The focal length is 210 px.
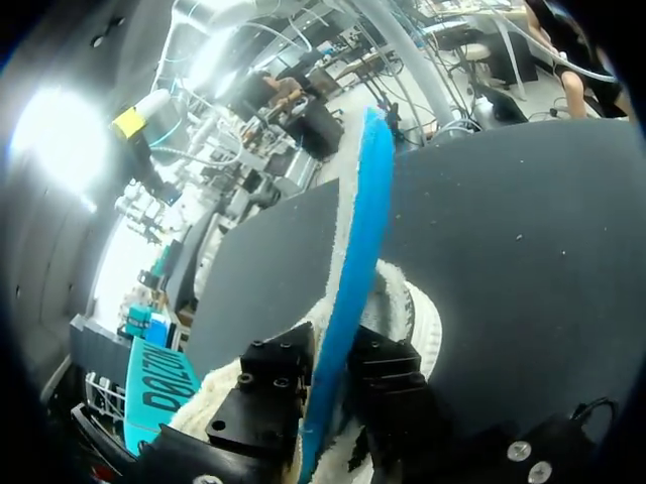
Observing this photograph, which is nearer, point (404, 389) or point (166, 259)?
point (404, 389)

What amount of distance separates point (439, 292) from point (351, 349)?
0.086 meters

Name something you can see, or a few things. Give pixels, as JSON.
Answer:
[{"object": "blue insole", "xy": [353, 231]}]

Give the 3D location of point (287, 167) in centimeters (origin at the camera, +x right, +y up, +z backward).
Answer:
(-39.0, 74.8, -184.5)

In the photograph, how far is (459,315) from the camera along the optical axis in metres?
0.117

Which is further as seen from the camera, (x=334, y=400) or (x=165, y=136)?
(x=165, y=136)

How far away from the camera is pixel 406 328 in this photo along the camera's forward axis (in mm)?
102

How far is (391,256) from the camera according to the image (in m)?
0.176

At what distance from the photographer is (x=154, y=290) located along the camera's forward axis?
149.18 inches

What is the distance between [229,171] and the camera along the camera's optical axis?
3275 mm

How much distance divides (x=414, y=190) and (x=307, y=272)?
0.476 ft

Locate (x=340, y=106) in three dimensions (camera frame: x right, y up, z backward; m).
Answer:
(0.174, 2.235, -2.804)

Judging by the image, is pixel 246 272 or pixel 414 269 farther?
pixel 246 272

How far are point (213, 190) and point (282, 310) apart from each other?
12.216ft

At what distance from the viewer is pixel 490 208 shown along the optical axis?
13.0 centimetres

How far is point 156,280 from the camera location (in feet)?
12.552

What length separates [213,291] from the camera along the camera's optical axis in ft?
1.442

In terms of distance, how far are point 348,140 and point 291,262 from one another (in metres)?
2.087
